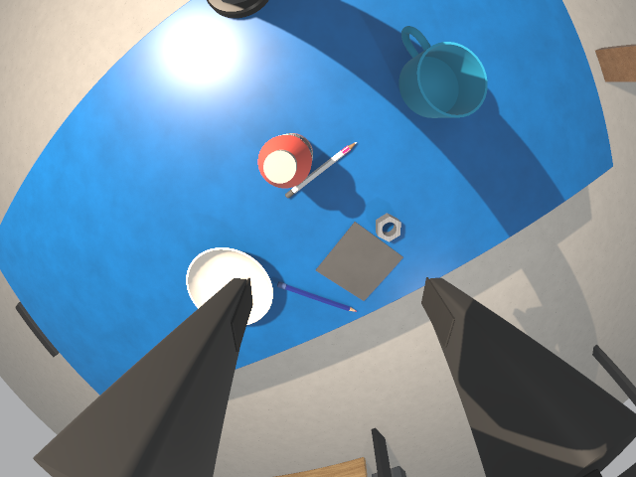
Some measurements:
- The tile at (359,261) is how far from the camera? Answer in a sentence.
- The camera is separated from the tile at (359,261) by 438 millimeters.
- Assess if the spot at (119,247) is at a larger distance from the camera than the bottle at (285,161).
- yes
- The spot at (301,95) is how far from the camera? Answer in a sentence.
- The spot at (301,95) appears at a camera distance of 356 millimeters.
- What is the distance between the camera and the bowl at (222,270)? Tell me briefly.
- The scene depth at the bowl at (222,270) is 442 millimeters.
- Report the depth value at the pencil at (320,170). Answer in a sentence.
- The camera is separated from the pencil at (320,170) by 385 millimeters.
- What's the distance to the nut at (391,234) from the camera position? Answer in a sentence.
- In this image, the depth of the nut at (391,234) is roughly 413 millimeters.
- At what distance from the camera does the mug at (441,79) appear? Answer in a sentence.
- In camera coordinates, the mug at (441,79) has a depth of 340 millimeters.
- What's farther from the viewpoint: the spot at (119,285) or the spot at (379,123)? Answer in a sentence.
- Given the spot at (119,285) and the spot at (379,123), the farther one from the lens is the spot at (119,285).
